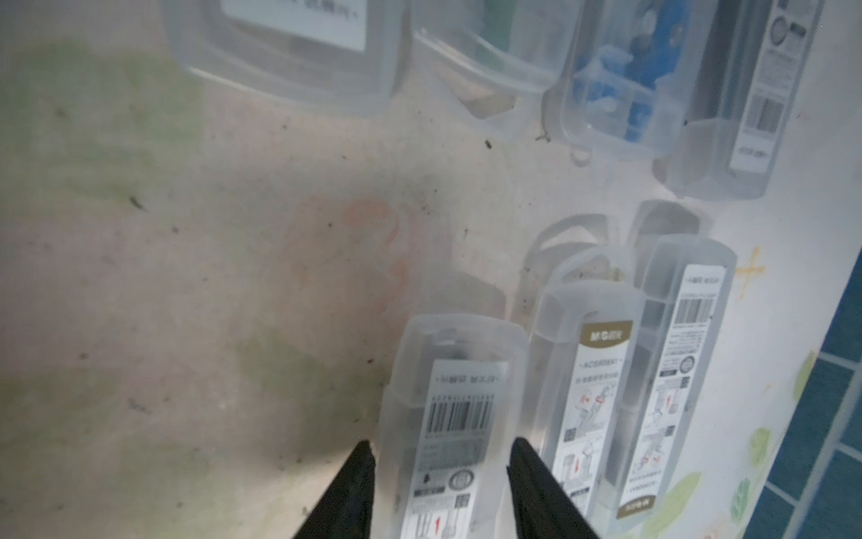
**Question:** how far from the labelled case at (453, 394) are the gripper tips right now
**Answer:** I'd put it at 2.4 cm.

